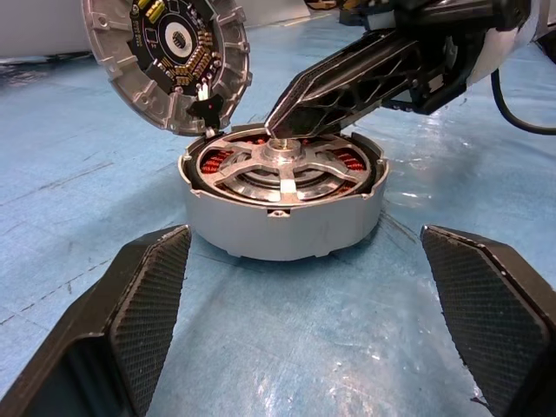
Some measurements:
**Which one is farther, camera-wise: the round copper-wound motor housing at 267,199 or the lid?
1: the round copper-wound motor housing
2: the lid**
2

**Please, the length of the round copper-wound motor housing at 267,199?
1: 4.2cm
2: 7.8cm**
2

